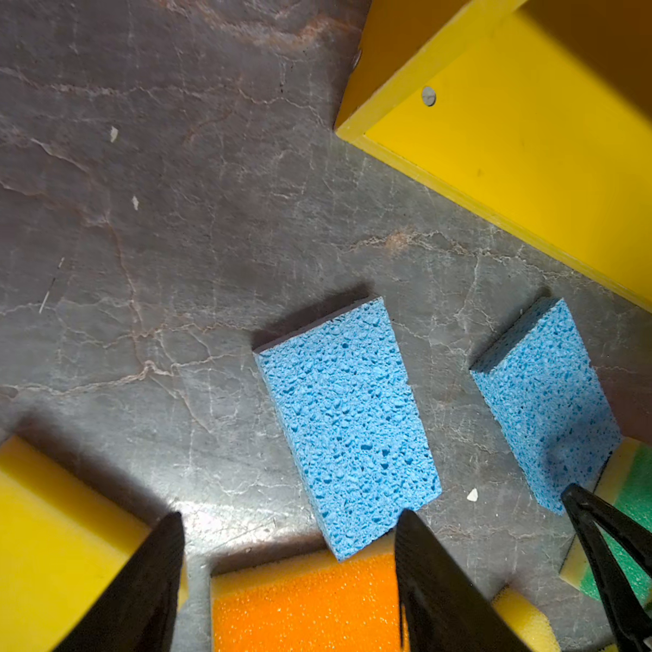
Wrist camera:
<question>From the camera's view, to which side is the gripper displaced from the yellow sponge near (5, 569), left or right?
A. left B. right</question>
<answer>B.</answer>
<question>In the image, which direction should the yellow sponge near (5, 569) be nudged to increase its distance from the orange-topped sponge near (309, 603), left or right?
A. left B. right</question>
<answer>A.</answer>
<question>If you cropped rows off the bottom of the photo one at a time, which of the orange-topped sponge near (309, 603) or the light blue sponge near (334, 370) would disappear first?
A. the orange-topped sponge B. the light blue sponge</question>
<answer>A.</answer>
